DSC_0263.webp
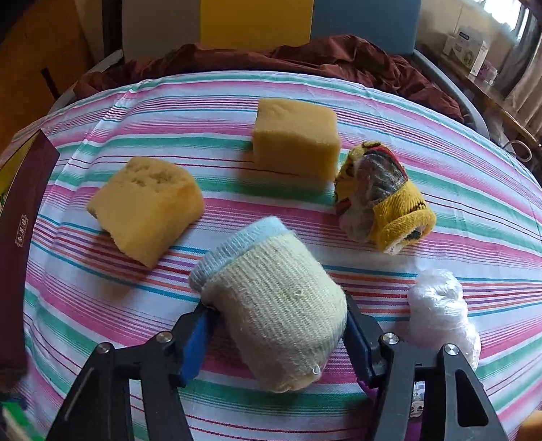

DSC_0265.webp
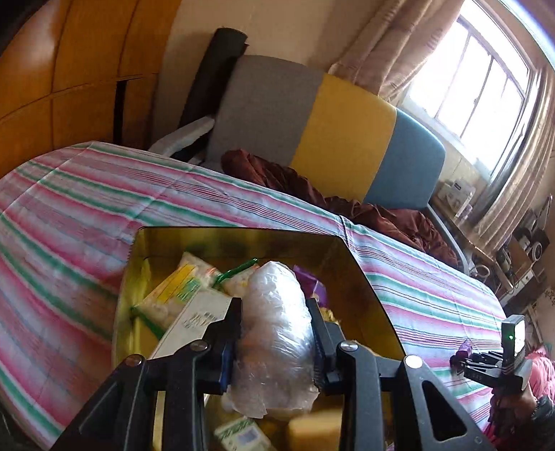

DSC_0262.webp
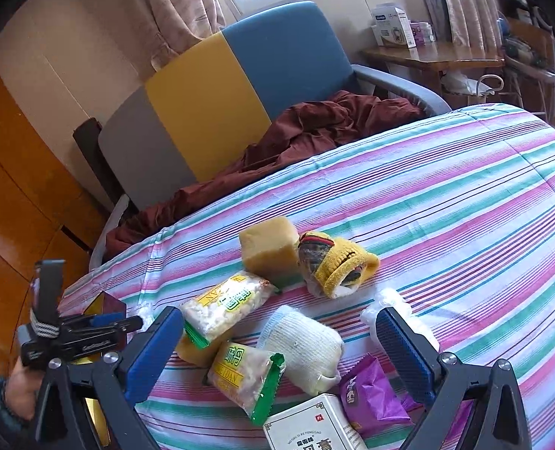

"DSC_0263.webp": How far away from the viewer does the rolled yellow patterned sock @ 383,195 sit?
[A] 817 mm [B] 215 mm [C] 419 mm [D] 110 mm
[D] 110 mm
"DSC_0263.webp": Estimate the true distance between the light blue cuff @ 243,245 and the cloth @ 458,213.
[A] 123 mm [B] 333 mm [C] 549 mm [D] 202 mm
[D] 202 mm
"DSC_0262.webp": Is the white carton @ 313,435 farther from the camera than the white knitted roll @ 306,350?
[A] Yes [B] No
[B] No
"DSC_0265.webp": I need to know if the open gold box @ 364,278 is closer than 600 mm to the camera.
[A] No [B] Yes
[B] Yes
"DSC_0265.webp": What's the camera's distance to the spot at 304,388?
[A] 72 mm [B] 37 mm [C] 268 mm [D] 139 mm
[A] 72 mm
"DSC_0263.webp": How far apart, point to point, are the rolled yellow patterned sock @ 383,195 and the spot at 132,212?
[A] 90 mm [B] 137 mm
[B] 137 mm
